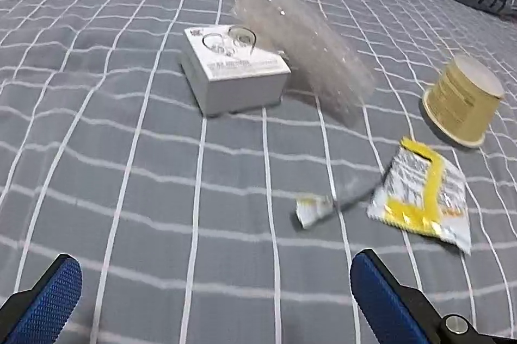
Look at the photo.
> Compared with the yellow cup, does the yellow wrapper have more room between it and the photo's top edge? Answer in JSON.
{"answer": "yes"}
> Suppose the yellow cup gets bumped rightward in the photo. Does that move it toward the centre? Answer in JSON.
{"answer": "no"}
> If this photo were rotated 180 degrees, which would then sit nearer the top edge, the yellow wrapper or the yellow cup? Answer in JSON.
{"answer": "the yellow wrapper"}
